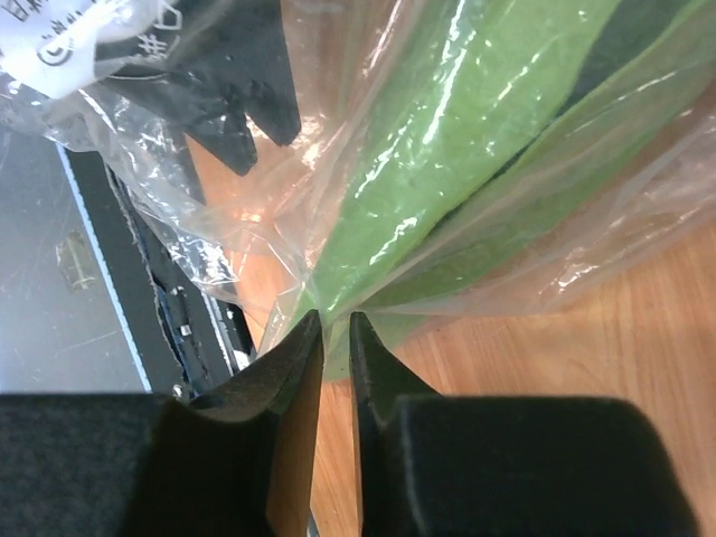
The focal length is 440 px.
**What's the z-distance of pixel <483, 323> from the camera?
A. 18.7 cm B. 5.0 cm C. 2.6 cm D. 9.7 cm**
A

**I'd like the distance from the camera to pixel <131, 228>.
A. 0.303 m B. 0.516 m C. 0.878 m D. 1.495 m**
A

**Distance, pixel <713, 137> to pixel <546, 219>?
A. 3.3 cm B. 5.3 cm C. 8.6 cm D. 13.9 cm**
B

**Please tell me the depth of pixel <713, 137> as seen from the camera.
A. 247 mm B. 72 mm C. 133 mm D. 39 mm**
C

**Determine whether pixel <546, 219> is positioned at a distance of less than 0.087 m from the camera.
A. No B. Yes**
A

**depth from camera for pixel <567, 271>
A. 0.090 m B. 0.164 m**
B

